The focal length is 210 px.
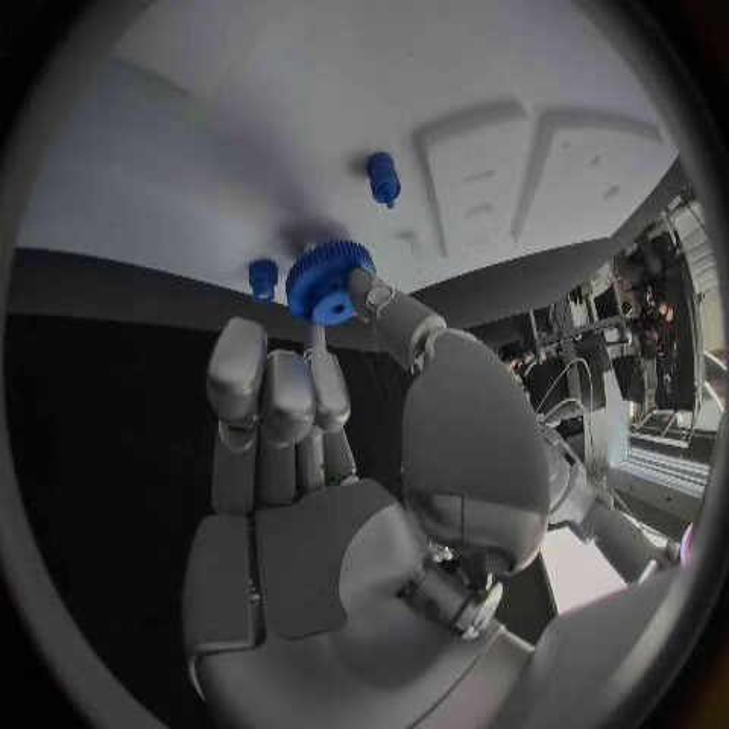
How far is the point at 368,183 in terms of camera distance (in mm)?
93

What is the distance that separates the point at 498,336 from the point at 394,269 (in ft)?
4.422

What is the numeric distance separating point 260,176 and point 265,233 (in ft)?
0.125

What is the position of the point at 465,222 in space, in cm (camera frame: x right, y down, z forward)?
(7.6, -8.0, 12.1)

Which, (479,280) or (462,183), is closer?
(462,183)

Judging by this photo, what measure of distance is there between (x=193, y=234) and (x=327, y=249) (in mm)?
82

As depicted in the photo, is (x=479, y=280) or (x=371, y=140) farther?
(x=479, y=280)

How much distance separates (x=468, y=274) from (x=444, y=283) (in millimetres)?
33

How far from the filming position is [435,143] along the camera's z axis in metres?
0.067

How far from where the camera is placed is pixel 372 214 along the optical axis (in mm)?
117

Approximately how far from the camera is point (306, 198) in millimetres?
95

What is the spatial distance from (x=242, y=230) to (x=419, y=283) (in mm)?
190

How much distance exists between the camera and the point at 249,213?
0.092 m

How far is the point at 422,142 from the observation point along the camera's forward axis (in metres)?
0.069

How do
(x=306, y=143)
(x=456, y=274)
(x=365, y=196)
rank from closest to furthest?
(x=306, y=143) < (x=365, y=196) < (x=456, y=274)

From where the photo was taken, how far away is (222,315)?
18.7 centimetres

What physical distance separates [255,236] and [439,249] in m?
0.147

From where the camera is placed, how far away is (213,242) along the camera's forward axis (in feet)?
0.329

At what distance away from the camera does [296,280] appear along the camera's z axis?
11.4 cm

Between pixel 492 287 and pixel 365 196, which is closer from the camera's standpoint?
pixel 365 196

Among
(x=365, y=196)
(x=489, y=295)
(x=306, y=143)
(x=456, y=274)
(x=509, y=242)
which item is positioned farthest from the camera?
(x=489, y=295)

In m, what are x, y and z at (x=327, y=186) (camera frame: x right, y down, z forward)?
(-0.016, -0.073, 0.090)

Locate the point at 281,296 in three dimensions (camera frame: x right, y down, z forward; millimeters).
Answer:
(-74, -51, 187)
